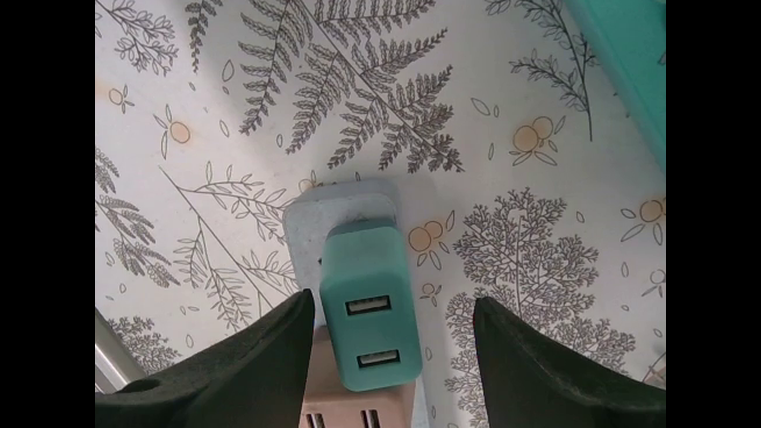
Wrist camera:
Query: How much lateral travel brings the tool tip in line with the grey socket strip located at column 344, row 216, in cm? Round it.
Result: left by 2
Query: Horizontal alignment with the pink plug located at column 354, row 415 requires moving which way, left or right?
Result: left
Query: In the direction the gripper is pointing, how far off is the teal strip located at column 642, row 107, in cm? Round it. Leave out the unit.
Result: 5
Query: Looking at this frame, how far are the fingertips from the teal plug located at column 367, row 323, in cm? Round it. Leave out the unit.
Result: 2
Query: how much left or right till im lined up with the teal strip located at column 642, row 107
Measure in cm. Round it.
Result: right by 8
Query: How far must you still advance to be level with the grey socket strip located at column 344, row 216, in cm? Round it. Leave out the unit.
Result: 3
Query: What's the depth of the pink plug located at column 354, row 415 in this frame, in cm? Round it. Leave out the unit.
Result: 15
